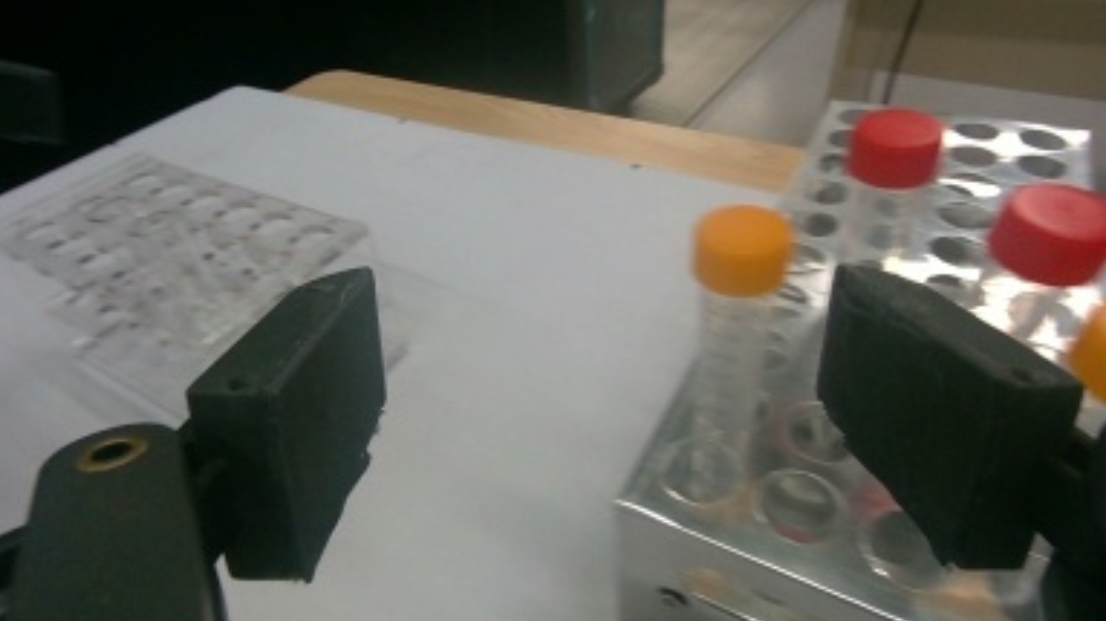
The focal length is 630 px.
Width-wise, the orange cap at (743, 252) comes in at 1.9 centimeters.
In this image, the depth of the orange cap at (743, 252) is roughly 12.9 centimeters.
